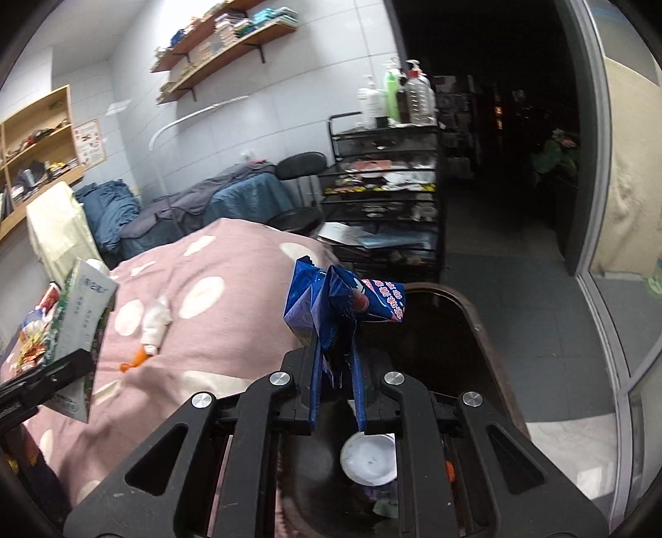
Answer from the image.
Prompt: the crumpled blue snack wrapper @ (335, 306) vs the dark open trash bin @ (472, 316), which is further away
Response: the dark open trash bin

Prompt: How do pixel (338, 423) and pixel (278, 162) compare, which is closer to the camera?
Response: pixel (338, 423)

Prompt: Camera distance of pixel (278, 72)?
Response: roughly 1.091 m

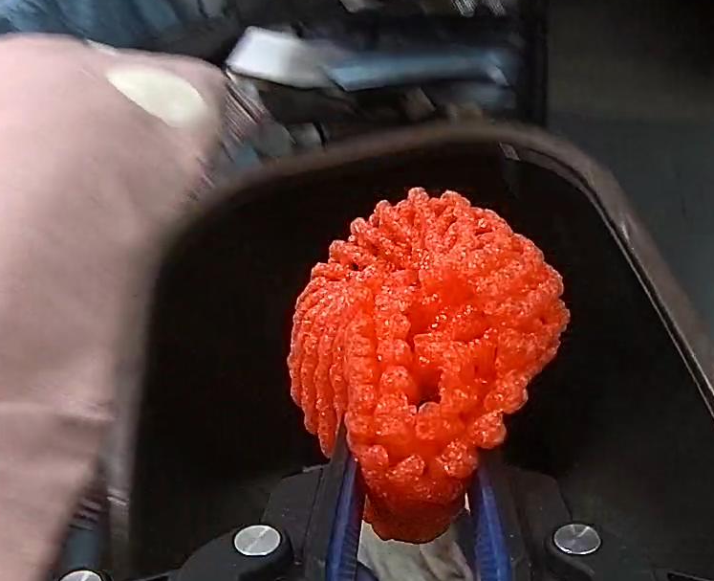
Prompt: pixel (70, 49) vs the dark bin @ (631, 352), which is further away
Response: pixel (70, 49)

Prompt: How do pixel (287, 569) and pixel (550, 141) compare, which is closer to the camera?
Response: pixel (287, 569)

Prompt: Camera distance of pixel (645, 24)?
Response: roughly 1.855 m

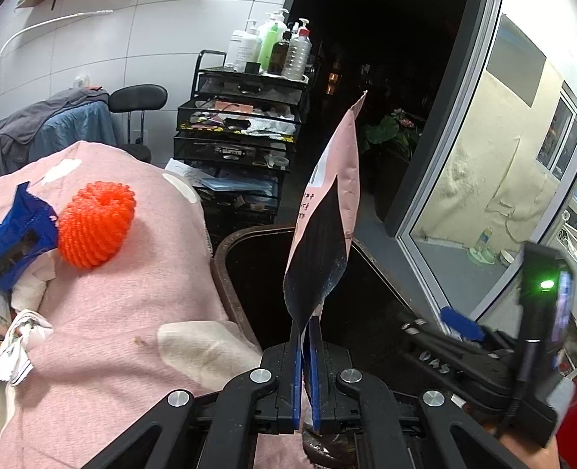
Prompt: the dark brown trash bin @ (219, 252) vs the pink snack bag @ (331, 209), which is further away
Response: the dark brown trash bin

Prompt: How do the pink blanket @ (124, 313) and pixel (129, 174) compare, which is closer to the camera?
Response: the pink blanket @ (124, 313)

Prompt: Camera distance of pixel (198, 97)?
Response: roughly 0.695 m

